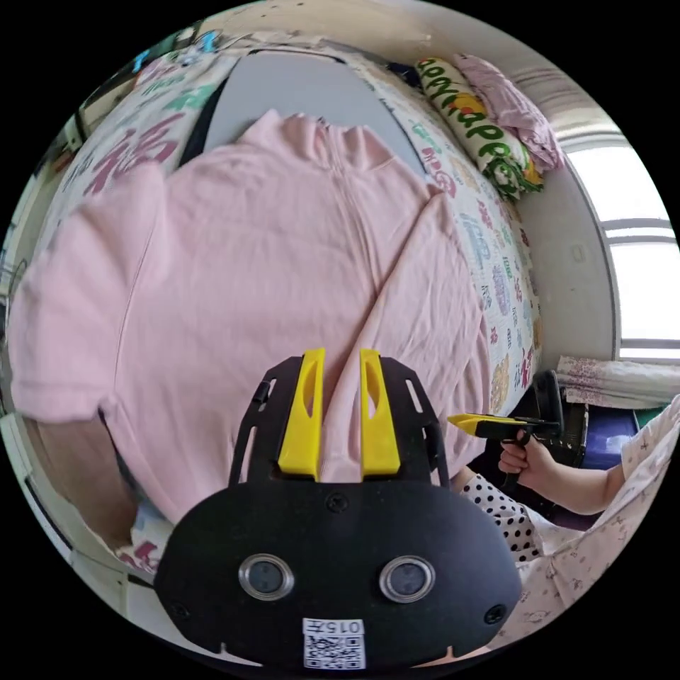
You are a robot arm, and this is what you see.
camera depth of the spot at pixel (384, 307) = 230 mm
greater camera distance (the spot at pixel (449, 404), the spot at pixel (336, 378)) = The spot at pixel (449, 404)
far object the spot at pixel (379, 376) vs the spot at pixel (241, 222) = The spot at pixel (241, 222)
farther item, the spot at pixel (495, 387) vs the spot at pixel (241, 234) = The spot at pixel (495, 387)
